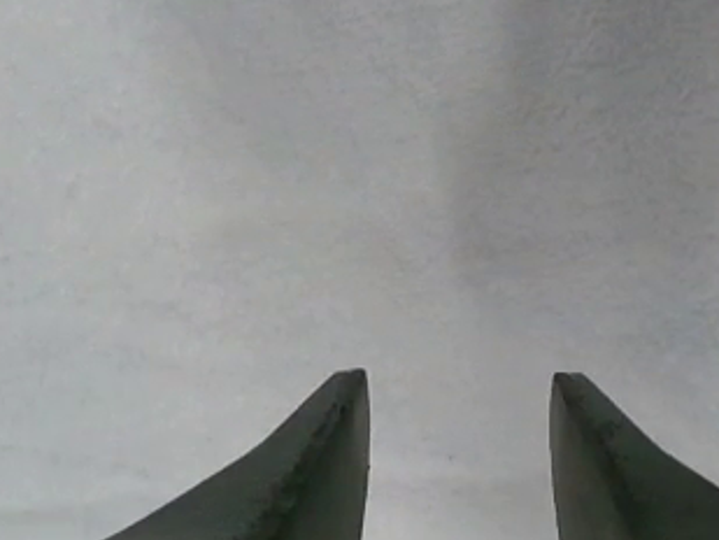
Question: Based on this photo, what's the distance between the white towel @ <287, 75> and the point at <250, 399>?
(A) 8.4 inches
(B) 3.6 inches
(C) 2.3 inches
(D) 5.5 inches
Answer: B

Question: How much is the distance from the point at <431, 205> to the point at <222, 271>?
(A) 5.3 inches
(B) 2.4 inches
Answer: B

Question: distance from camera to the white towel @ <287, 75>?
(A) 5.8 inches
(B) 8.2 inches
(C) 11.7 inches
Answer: B

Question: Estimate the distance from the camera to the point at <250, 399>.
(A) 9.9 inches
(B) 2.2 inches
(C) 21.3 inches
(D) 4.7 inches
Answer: A

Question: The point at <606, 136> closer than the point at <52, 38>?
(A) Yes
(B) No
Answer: A

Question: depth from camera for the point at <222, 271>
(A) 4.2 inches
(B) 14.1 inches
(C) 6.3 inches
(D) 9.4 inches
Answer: D

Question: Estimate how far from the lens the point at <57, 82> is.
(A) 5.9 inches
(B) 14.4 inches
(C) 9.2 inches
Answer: C

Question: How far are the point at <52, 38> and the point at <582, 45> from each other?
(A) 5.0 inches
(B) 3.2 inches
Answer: A

